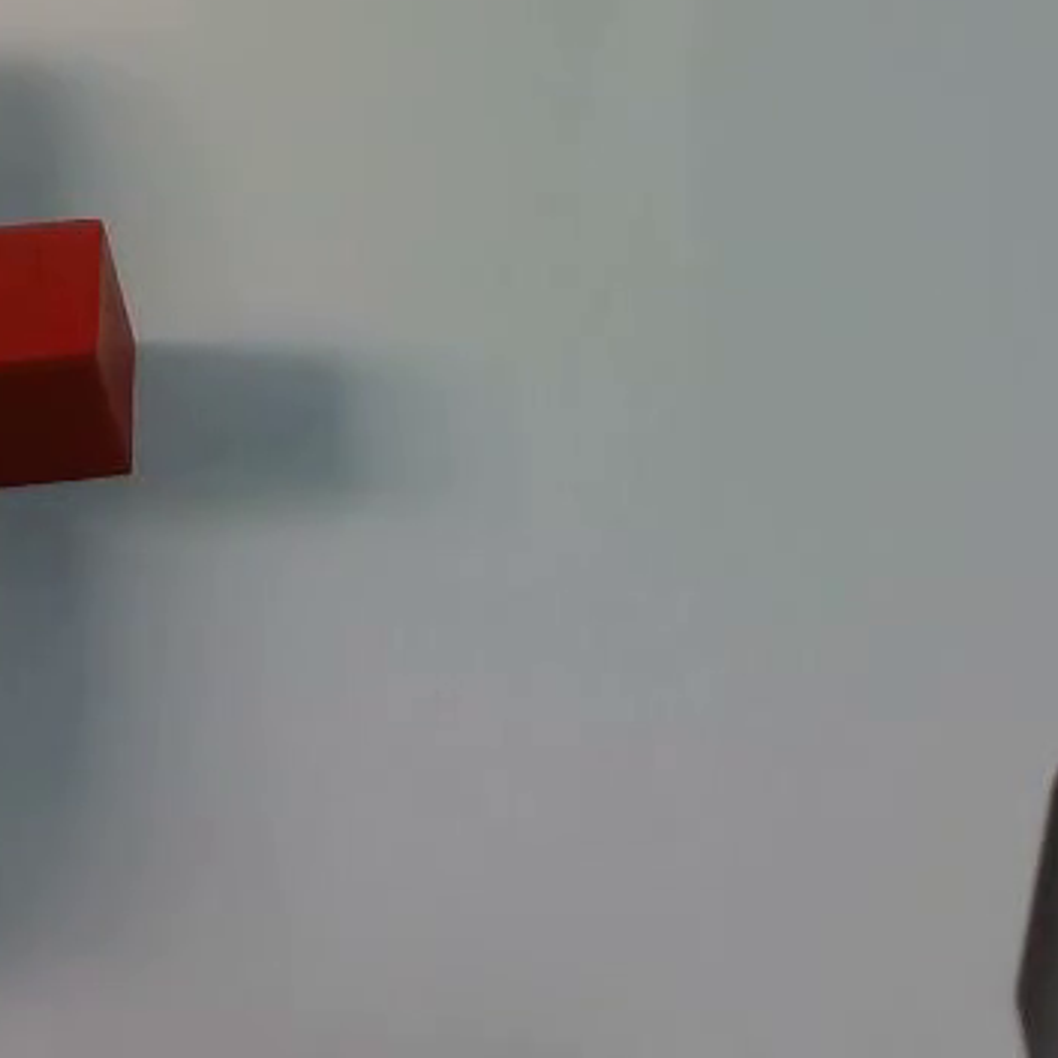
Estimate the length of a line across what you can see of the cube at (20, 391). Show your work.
Actual size ≈ 6.9 cm
Edges: (7, 227), (28, 485)
Size in the image = √((28 - 7)² + (485 - 227)²) = 259 px
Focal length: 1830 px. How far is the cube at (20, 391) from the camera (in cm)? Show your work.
Distance = focal length · actual size / size in the image = 1830 · 6.9 / 259 = 48.8 cm
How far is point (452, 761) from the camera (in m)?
0.435
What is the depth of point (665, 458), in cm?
49.3
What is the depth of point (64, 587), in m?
0.471
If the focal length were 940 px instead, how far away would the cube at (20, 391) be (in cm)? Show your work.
Distance = focal length · actual size / size in the image = 940 · 6.9 / 259 = 25.0 cm
